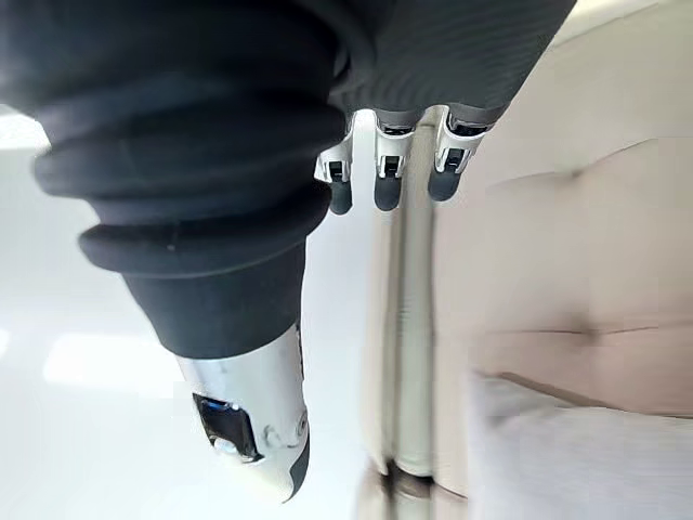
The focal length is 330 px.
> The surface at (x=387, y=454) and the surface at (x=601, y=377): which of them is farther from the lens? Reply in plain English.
Between the surface at (x=387, y=454) and the surface at (x=601, y=377), the greater distance from the camera belongs to the surface at (x=387, y=454).
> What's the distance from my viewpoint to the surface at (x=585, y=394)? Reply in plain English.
In camera coordinates, the surface at (x=585, y=394) has a depth of 14in.
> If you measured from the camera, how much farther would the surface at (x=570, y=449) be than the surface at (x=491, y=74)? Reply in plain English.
The difference in camera distance, the surface at (x=570, y=449) minus the surface at (x=491, y=74), is 9in.
